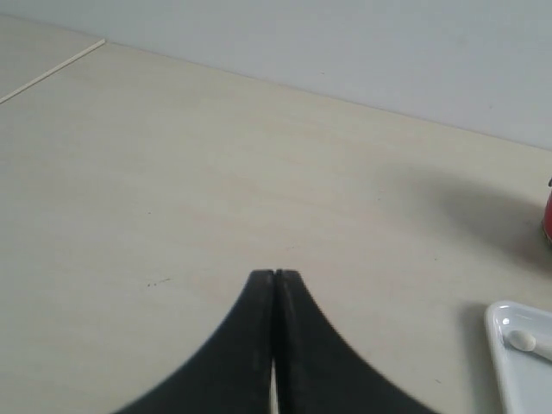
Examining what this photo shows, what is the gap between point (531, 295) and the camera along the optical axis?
1.259 feet

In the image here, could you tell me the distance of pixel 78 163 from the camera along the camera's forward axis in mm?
417

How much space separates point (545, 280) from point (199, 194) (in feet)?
1.108

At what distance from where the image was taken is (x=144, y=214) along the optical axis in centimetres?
37.7

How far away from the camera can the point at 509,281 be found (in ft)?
1.290

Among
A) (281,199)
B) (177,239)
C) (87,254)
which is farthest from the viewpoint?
(281,199)

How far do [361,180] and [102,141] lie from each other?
287 millimetres

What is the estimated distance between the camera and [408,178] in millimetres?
507

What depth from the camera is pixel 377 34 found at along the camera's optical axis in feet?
1.938

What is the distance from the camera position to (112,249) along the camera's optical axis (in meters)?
0.339

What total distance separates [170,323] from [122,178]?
17.2 cm

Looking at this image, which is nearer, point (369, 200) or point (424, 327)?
point (424, 327)

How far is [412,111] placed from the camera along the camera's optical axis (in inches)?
25.50

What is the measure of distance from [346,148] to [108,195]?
29.0 cm

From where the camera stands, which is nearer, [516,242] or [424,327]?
[424,327]

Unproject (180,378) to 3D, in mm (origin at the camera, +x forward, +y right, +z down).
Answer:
(67, -15, 30)

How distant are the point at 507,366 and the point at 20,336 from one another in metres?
0.335

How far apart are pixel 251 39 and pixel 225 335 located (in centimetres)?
60.1

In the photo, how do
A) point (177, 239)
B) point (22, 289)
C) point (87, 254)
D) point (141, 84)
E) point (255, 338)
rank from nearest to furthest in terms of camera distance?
point (255, 338)
point (22, 289)
point (87, 254)
point (177, 239)
point (141, 84)

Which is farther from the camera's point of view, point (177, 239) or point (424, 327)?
point (177, 239)

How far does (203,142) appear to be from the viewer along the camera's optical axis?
1.606ft

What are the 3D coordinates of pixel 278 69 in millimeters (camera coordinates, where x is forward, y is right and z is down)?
(649, 6, -181)

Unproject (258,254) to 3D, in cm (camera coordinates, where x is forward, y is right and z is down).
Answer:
(36.3, -1.4, 5.7)
